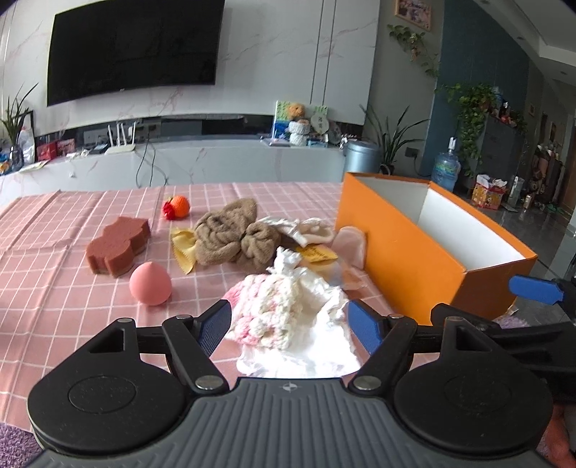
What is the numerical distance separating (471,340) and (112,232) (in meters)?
0.445

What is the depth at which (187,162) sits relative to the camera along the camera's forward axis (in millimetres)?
1495

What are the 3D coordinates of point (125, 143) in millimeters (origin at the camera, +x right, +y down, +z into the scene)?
(-1072, -637, 1445)

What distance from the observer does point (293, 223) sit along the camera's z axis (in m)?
0.359

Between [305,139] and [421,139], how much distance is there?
1.239 meters

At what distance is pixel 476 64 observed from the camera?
185.5 cm

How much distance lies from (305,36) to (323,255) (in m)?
1.833

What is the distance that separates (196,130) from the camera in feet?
5.400

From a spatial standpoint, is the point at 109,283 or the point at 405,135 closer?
the point at 109,283

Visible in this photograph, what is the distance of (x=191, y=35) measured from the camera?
3.946 ft

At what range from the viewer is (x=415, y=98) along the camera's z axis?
6.436 ft

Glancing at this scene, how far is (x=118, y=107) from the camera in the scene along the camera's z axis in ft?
4.485

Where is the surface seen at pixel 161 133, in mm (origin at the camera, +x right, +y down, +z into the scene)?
(-861, -724, 1575)

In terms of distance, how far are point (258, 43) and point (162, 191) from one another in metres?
1.471

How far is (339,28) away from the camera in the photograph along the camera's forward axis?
1.496m

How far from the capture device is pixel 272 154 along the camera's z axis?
1643 mm

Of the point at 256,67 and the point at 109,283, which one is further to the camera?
the point at 256,67

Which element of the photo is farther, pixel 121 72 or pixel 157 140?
pixel 157 140

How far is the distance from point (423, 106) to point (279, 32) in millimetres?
1449

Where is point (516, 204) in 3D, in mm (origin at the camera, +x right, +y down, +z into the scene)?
(3039, -477, 2588)

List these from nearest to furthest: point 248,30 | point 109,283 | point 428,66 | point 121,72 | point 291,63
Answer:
1. point 109,283
2. point 121,72
3. point 248,30
4. point 291,63
5. point 428,66

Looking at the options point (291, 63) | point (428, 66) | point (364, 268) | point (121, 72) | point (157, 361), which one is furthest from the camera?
point (428, 66)

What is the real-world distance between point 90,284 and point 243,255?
0.229 meters
